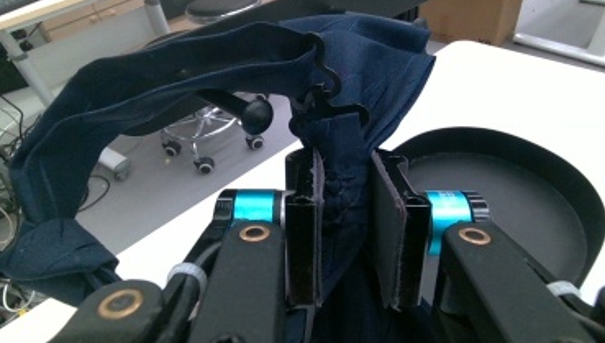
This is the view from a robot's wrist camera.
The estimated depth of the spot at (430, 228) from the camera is 7.7 cm.
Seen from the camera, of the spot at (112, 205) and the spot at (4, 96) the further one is the spot at (4, 96).
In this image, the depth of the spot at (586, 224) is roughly 25.4 cm.
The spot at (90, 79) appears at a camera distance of 9.5 cm.
